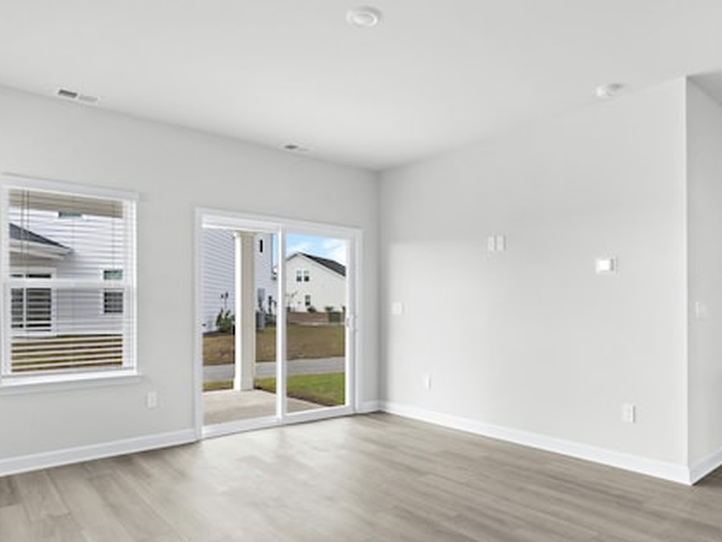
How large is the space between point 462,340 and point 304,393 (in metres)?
1.89

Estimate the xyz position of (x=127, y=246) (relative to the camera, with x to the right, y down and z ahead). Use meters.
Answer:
(-1.97, -0.20, 4.49)

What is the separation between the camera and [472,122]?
4663 mm

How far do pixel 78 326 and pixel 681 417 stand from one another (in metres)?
4.61

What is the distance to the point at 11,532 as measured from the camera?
2829mm

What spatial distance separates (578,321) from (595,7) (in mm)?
2379

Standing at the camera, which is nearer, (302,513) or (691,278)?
(302,513)

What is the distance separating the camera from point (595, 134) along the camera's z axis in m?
4.24

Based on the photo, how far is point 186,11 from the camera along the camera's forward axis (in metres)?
2.96

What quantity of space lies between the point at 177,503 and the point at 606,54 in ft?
12.9

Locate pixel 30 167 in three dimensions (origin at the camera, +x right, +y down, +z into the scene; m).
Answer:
(-2.48, -0.77, 4.03)

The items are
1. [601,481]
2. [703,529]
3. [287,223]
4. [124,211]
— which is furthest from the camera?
[287,223]

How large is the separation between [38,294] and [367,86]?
2.95 m

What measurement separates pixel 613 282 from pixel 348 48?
264 cm

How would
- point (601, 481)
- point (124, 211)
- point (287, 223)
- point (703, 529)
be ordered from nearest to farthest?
point (703, 529), point (601, 481), point (124, 211), point (287, 223)

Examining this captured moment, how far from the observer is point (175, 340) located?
466 centimetres

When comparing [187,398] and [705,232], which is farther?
[187,398]

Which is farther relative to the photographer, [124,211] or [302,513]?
[124,211]

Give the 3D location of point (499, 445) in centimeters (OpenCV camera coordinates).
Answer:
(124, 156, 455)

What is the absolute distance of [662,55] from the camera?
337 centimetres

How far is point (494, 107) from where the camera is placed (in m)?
4.30

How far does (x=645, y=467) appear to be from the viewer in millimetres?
3750

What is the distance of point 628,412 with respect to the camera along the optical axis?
3.90 metres
